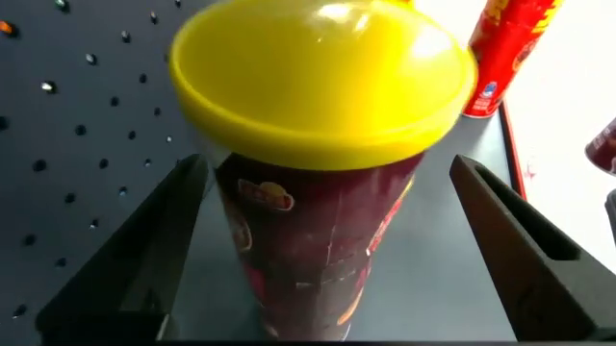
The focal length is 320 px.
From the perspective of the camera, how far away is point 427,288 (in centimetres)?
24.0

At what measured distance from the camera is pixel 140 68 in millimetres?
189

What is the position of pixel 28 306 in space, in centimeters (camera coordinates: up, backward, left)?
(-6.1, -15.4, 13.6)

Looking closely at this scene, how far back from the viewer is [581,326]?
6.6 cm

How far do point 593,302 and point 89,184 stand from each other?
210 millimetres

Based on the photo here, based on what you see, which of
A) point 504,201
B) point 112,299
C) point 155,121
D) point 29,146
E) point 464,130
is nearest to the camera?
point 112,299

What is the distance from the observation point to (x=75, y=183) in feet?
0.535

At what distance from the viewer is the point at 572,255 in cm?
8.0

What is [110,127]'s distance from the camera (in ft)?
0.582

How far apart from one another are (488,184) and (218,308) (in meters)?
0.202

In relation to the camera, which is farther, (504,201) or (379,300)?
(379,300)

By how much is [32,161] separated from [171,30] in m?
0.120

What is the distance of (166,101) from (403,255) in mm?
217

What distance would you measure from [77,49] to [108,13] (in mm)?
27

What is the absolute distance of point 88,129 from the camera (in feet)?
0.536

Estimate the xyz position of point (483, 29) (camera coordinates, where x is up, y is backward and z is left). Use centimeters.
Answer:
(15.8, -32.2, -18.5)

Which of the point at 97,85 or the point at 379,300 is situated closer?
the point at 97,85

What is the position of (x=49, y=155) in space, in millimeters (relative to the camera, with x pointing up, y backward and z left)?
(12, -147, 121)

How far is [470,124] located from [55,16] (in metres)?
0.379

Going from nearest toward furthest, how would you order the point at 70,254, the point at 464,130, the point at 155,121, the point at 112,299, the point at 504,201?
1. the point at 112,299
2. the point at 504,201
3. the point at 70,254
4. the point at 155,121
5. the point at 464,130

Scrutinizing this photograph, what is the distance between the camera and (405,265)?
0.253 metres

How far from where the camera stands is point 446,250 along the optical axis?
0.260m

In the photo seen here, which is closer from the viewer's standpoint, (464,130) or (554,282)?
(554,282)
